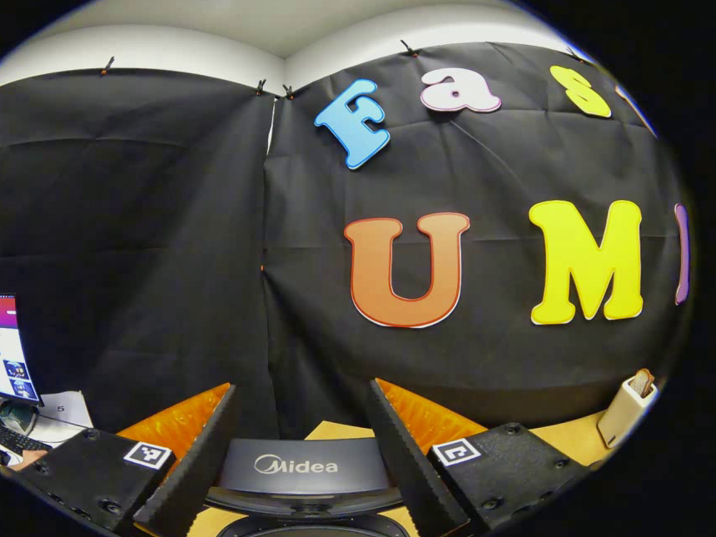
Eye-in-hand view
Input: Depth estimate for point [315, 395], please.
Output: Close to 684 millimetres.
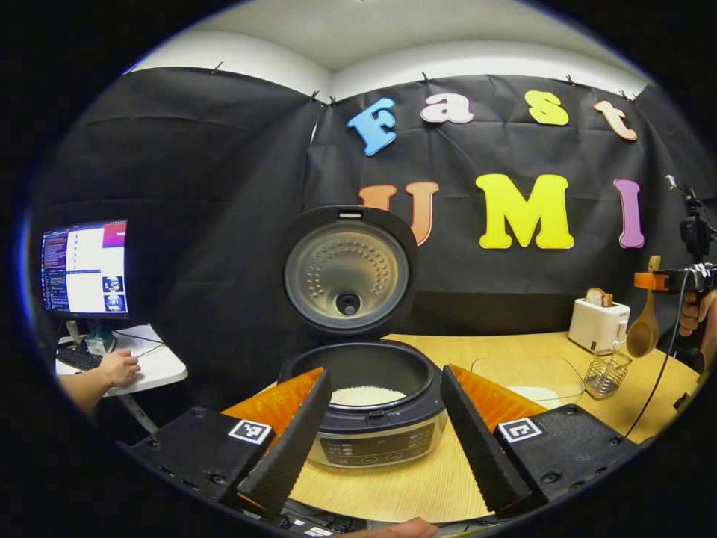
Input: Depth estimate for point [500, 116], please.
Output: Close to 600 millimetres.
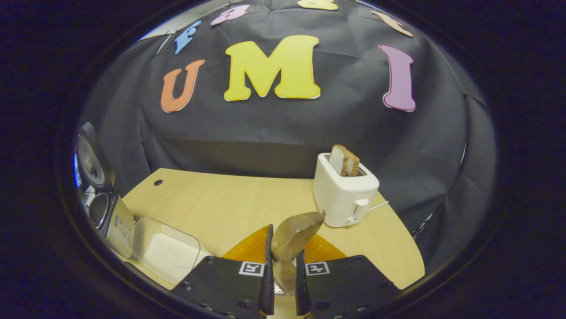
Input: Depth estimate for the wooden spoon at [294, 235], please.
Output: Close to 81 millimetres.
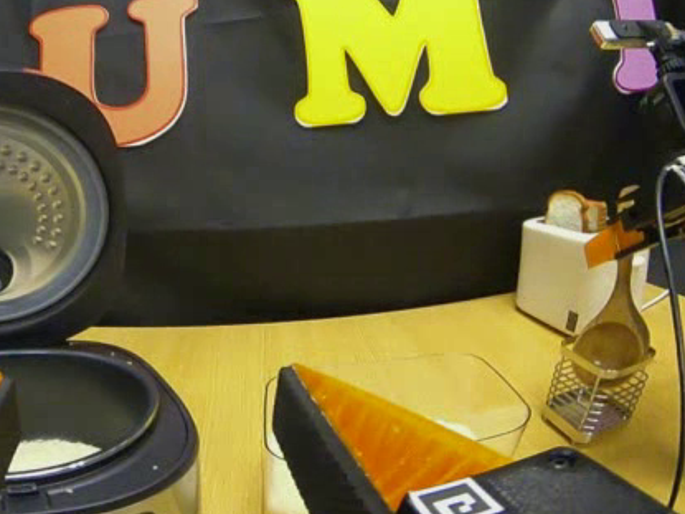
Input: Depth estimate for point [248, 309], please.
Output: Close to 854 millimetres.
